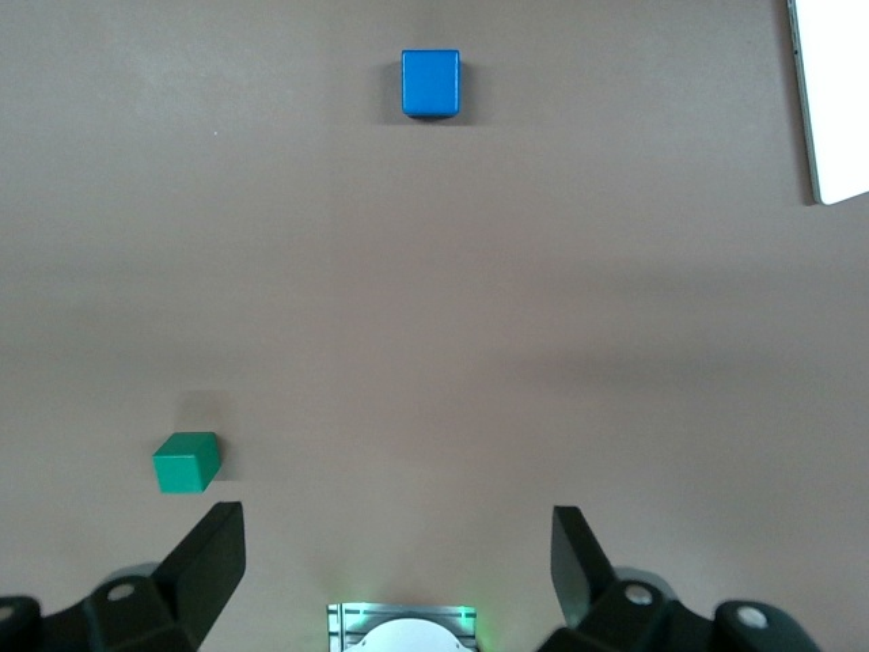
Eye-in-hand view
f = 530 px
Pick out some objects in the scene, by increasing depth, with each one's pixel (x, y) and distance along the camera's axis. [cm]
1. blue cube: [431, 79], 44.2 cm
2. white rectangular panel: [831, 37], 47.2 cm
3. green cube: [186, 462], 56.6 cm

